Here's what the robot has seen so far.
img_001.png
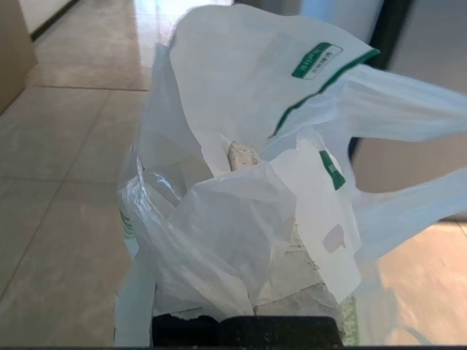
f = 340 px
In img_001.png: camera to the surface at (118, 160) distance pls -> It's about 3.9 feet away.
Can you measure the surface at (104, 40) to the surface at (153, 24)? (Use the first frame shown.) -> Approximately 1.3 feet.
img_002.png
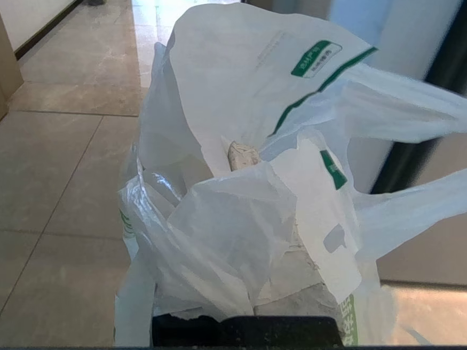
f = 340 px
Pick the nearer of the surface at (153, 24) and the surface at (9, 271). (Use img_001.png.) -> The surface at (9, 271) is nearer the lens.
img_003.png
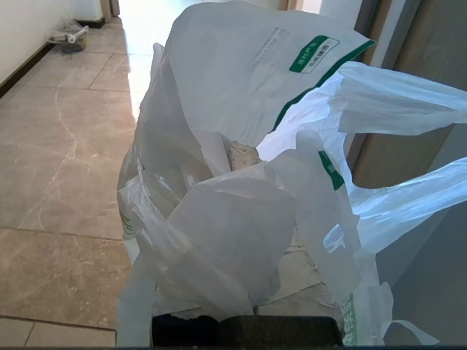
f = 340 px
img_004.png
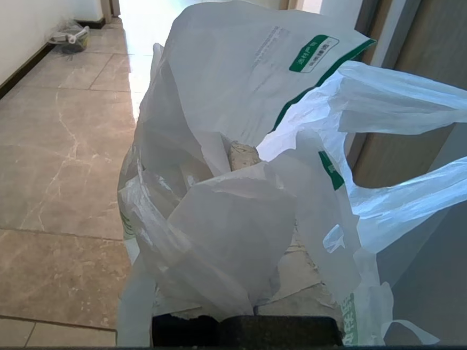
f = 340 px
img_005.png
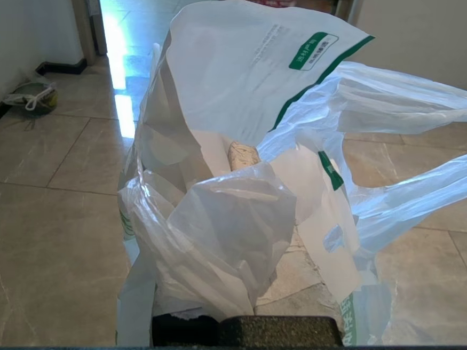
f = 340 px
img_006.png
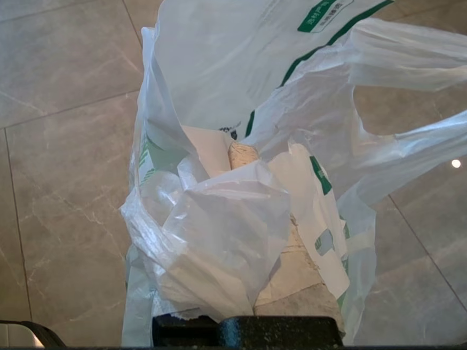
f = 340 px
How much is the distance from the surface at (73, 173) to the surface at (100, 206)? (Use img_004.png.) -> Around 0.7 feet.
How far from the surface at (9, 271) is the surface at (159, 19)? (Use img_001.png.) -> Estimated: 6.5 feet.
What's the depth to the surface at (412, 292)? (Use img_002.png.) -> Depth: 3.0 feet.
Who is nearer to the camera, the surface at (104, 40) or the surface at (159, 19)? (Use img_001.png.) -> Pretty sure it's the surface at (104, 40).
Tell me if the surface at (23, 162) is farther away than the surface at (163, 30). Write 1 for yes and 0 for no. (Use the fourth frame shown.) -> 0
